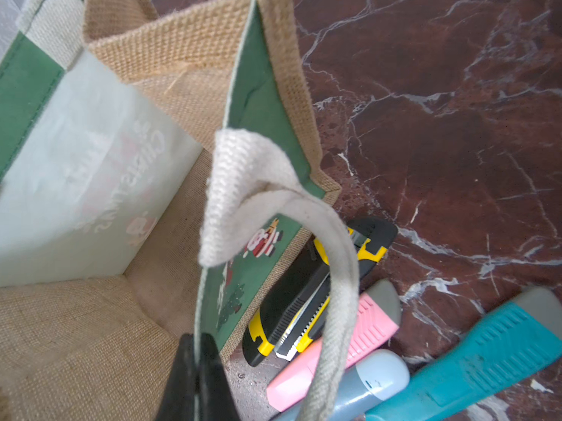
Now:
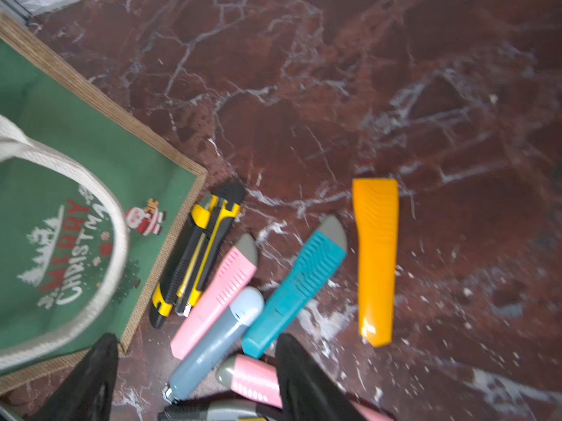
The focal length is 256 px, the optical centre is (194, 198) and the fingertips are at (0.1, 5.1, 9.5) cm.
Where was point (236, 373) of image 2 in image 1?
out of view
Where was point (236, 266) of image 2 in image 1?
[368, 319]
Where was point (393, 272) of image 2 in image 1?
out of view
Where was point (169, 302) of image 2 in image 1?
[272, 341]
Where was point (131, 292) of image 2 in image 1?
[230, 318]
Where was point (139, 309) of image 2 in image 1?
[236, 336]
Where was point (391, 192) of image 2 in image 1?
out of view
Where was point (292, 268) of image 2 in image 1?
[461, 345]
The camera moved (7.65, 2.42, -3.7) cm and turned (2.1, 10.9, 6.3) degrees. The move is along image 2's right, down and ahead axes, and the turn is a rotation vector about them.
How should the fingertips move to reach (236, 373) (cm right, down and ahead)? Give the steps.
Same point in image 1: out of view, so can't triangulate
Estimated depth ≈ 26.5 cm
Right of the camera ≈ 4.4 cm
Down from the camera ≈ 16.9 cm
Offset = (right, down, depth) − fingertips = (4.4, 16.9, 26.5) − (0.1, 5.1, 9.5) = (4.3, 11.8, 17.0) cm
Would the fingertips close on that exact spot? no
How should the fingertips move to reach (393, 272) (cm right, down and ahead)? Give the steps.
Same point in image 1: out of view, so can't triangulate
Estimated depth ≈ 22.5 cm
Right of the camera ≈ 17.6 cm
Down from the camera ≈ 6.0 cm
Offset = (right, down, depth) − fingertips = (17.6, 6.0, 22.5) − (0.1, 5.1, 9.5) = (17.5, 0.9, 13.0) cm
Would the fingertips close on that exact spot? no
